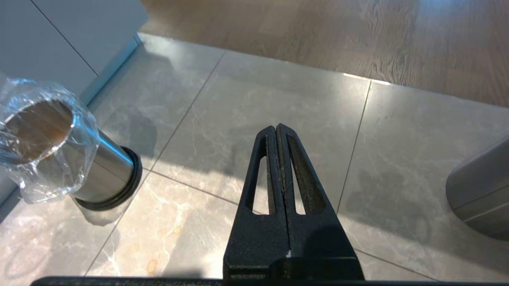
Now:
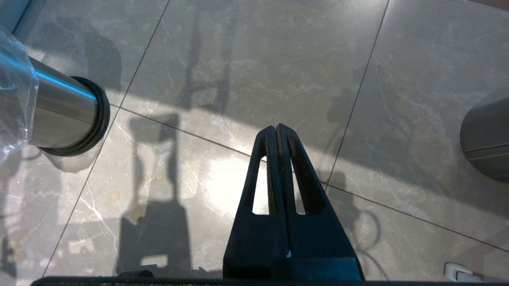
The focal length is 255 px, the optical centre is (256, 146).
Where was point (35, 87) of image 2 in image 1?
[96, 145]
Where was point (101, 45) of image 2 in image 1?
[143, 123]
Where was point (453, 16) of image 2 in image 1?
[420, 102]
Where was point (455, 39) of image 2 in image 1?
[426, 118]
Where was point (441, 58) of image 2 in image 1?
[417, 132]
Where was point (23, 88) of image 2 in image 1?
[89, 145]
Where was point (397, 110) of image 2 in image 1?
[386, 173]
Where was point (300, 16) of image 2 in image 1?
[300, 102]
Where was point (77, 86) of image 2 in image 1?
[119, 150]
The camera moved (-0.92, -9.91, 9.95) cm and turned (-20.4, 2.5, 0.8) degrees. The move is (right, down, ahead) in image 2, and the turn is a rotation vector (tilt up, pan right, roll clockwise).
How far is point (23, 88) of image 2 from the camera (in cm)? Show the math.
Same point in image 1: (89, 145)
Lens distortion: small
Without the rotation = (89, 145) rotated by (20.4, -2.5, -0.8) degrees = (60, 51)
Shift in x = 60 - 23 = 37 px
Pixels from centre = 60 - 256 = -196 px
Depth = (focal length × move right - pixels from centre × move ahead) / shift = (255 × (-0.92) - (-196) × 9.95) / 37 = (-234.6 - (-1950.2)) / 37 = 1715.6 / 37 = 46.4 cm
